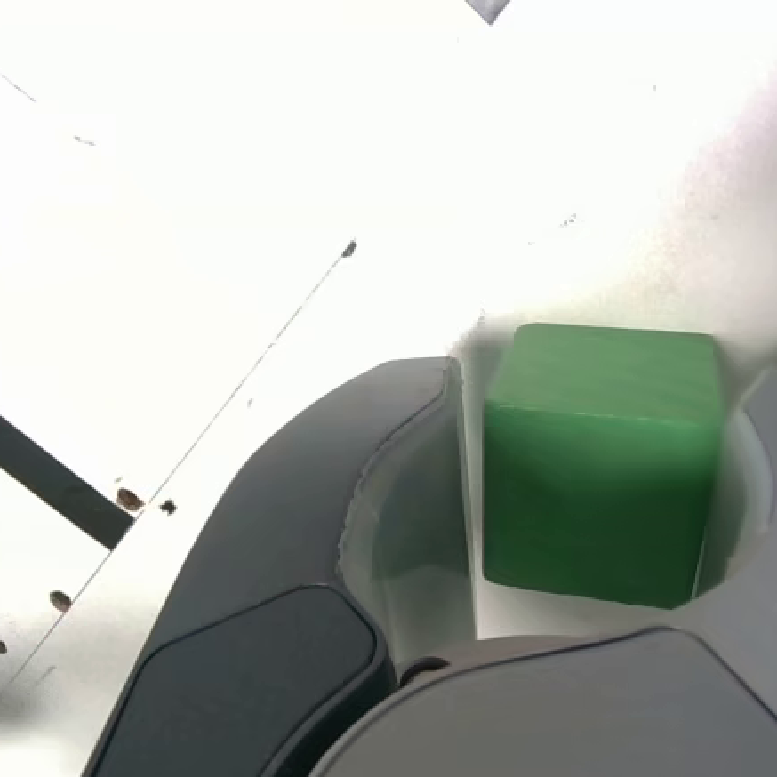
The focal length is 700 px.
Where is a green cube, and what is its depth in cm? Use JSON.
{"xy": [605, 464], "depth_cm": 11.2}
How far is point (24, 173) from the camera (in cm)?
16.3
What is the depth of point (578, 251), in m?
0.14
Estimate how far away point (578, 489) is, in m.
0.12
